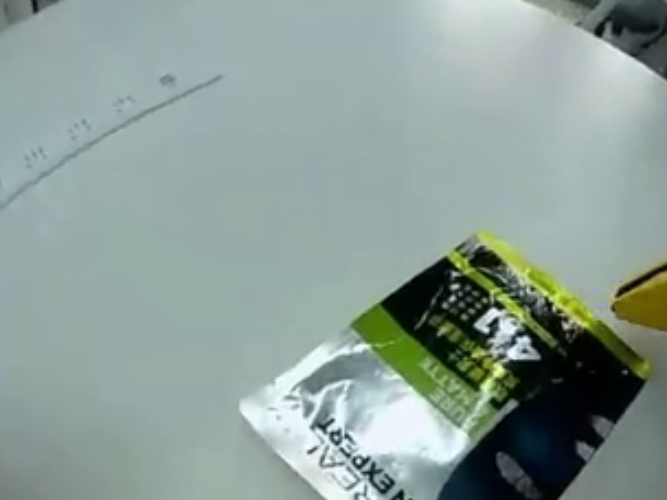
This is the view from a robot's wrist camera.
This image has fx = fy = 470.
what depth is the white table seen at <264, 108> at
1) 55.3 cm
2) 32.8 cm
2
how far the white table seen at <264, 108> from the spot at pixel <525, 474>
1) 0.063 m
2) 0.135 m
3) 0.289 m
3
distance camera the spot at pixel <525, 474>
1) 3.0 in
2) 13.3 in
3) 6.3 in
3
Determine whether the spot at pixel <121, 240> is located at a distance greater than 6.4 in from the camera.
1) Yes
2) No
1
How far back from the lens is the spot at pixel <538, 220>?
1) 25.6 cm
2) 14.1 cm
1
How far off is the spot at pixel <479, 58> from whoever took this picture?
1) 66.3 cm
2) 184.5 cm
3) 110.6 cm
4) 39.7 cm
4
